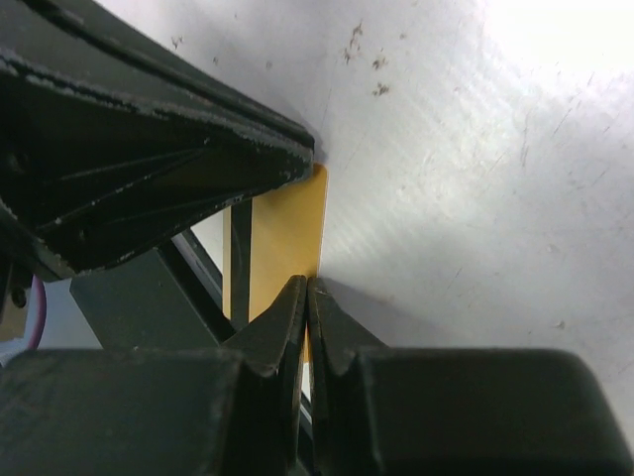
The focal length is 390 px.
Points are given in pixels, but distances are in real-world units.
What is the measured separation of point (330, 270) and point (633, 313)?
3.49 inches

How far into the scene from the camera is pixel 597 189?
90 millimetres

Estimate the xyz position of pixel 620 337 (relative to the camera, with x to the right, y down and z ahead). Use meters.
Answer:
(0.075, 0.025, 0.095)

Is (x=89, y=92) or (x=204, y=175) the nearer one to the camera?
(x=89, y=92)

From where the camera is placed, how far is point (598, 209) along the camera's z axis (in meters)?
0.091

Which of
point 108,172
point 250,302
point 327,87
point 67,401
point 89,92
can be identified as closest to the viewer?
point 67,401

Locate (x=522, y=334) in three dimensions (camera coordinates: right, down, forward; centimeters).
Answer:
(5.9, 2.8, 10.9)

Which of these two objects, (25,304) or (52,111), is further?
(25,304)

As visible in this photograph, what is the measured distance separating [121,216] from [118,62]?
0.048 meters

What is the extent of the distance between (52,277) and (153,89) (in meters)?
0.063

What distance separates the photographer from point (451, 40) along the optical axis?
0.101m

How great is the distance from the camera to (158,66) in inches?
3.84

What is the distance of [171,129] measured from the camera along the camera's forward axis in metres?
0.098

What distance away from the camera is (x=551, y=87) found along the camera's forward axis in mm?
91

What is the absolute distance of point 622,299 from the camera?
93 mm

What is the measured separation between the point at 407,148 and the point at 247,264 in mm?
90

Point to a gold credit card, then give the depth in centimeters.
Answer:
(288, 228), 15.2 centimeters

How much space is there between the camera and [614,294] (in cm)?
9.3
